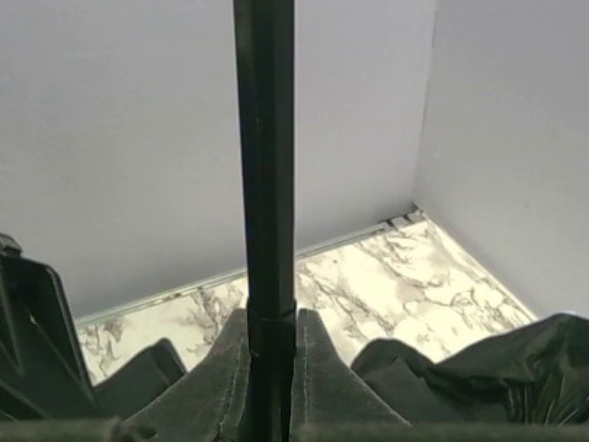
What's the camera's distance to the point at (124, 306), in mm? 760 mm
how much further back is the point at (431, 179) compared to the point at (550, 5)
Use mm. 286 mm
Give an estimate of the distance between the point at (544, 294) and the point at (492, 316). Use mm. 68 mm
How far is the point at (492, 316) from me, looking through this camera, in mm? 710 mm
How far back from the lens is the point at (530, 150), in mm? 648 mm
